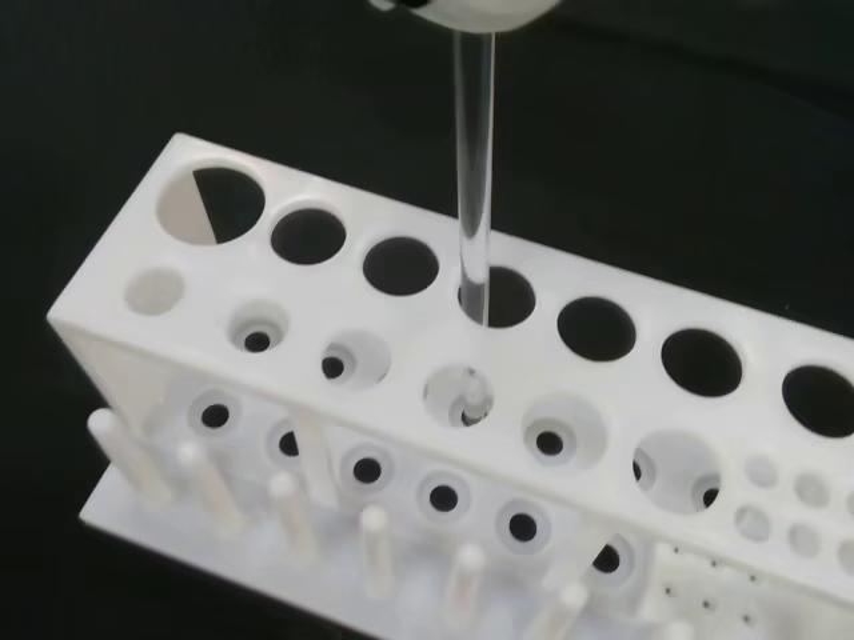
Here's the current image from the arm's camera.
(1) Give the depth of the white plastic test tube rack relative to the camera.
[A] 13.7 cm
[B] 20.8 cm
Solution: [B] 20.8 cm
